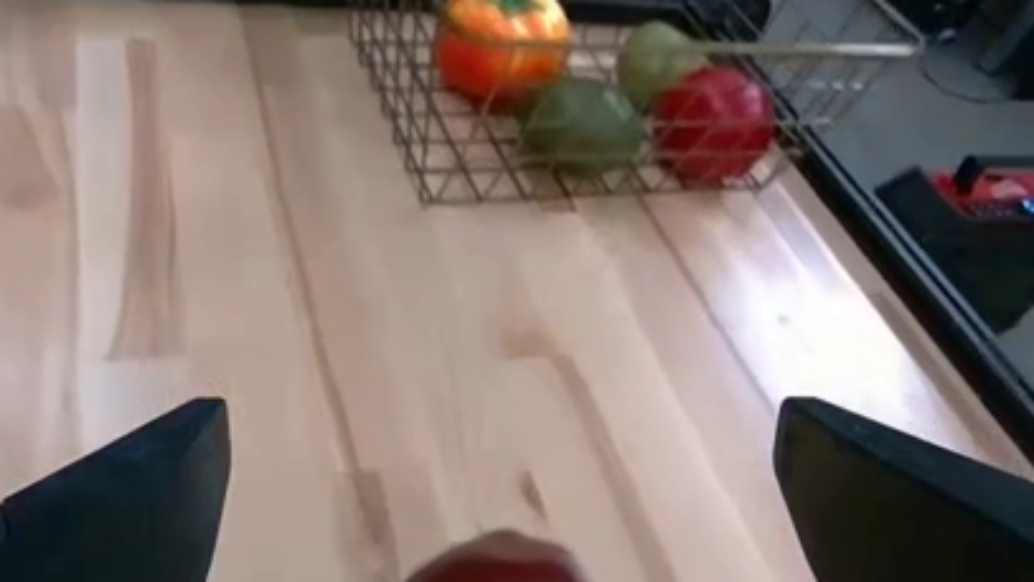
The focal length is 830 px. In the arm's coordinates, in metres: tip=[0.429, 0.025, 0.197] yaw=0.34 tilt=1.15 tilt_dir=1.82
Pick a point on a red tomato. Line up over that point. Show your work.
Red tomato: at (712, 113)
Going straight down, the gripper lands: below the image
Gap right in the image ≈ 0.176 m
Gap up in the image ≈ 0.358 m
Image right, in the arm's axes = (cos(yaw), sin(yaw)) = (cos(0.34), sin(0.34)) = (0.943, 0.333)
Image up, in the arm's axes = (-sin(yaw), cos(yaw)) = (-0.333, 0.943)
Move = gap right * image right + gap up * image up = 0.176 * (0.943, 0.333) + 0.358 * (-0.333, 0.943) = (0.047, 0.396) m
Target = tip + move = (0.429, 0.025) + (0.047, 0.396) = (0.476, 0.421) m
Length of the move = sqrt(0.047^2 + 0.396^2) = 0.399 m
Lined up already (within 0.02 m)? 0.399 >= 0.02, so no
